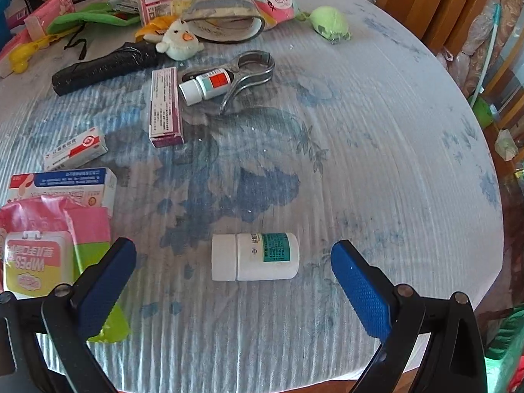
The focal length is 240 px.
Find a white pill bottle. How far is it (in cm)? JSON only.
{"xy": [241, 257], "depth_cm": 14.4}
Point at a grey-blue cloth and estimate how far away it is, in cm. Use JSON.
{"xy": [361, 144], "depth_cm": 22.9}
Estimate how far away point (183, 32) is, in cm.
25.7
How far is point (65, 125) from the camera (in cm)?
22.9
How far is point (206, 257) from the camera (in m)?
0.173
